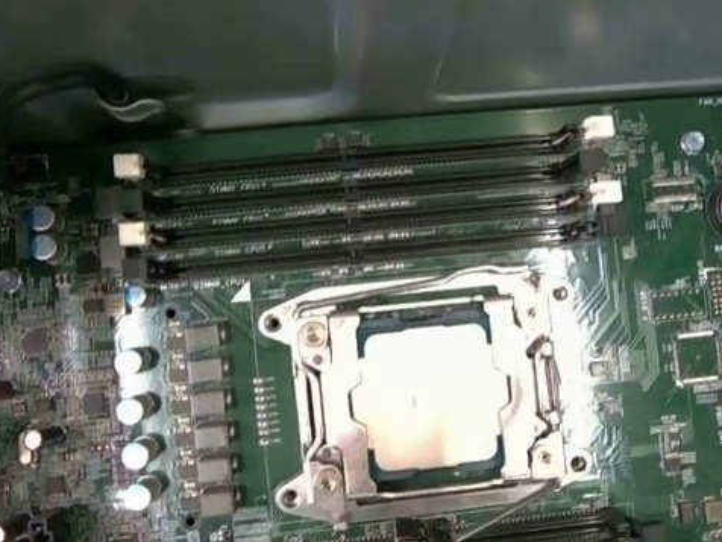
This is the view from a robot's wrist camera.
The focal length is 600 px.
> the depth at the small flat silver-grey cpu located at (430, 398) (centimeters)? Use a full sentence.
In this image, the depth of the small flat silver-grey cpu located at (430, 398) is roughly 18.5 centimeters.
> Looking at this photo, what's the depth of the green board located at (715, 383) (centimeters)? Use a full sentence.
Relative to the camera, the green board located at (715, 383) sits at a depth of 19.6 centimeters.
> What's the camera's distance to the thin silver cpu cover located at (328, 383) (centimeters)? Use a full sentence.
From where the picture was taken, the thin silver cpu cover located at (328, 383) is about 18.6 centimeters away.
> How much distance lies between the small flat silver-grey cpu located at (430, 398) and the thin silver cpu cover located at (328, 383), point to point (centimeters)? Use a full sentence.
Taking depth into account, the small flat silver-grey cpu located at (430, 398) and the thin silver cpu cover located at (328, 383) are 3.2 centimeters apart.
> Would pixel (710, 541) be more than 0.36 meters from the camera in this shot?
No.
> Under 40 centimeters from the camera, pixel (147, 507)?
Yes.
